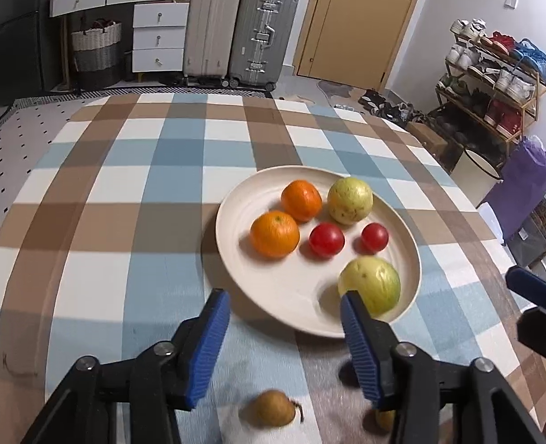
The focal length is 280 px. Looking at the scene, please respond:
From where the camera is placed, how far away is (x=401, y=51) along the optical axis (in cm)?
267.7

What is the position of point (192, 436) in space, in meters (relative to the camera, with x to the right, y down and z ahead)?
(-0.062, 0.160, 0.154)

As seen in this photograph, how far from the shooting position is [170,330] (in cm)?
21.2

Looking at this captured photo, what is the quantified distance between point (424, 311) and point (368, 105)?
8.096 feet

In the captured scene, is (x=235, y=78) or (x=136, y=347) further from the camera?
(x=235, y=78)

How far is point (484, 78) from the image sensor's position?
4.004ft

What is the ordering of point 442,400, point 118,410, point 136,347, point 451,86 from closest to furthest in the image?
1. point 442,400
2. point 118,410
3. point 136,347
4. point 451,86

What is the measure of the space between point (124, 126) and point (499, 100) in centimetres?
197.8

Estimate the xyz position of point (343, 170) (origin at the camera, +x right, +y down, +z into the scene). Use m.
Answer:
(0.116, -0.086, 0.439)

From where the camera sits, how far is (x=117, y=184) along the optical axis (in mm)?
317

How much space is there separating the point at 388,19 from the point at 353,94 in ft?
3.64

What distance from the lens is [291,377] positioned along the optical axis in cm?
20.4

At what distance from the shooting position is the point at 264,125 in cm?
49.1

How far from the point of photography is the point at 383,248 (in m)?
0.29

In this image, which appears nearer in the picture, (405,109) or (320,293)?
(320,293)

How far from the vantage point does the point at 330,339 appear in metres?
0.23

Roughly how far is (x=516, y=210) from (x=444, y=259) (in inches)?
56.67

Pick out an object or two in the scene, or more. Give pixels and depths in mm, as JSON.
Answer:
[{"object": "cream plate", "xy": [275, 284], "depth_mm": 261}, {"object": "shoe rack", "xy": [499, 78], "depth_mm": 1125}]
